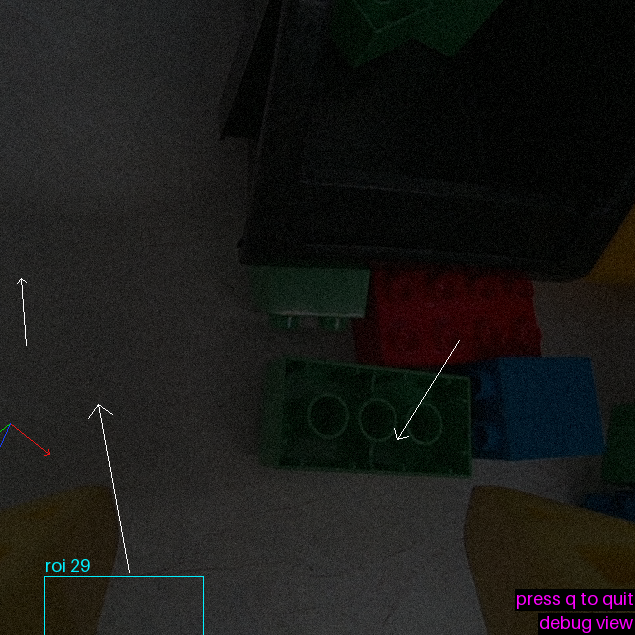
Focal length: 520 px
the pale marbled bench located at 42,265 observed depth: 0.15 m
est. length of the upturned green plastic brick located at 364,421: 0.06 m
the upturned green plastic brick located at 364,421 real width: 0.03 m
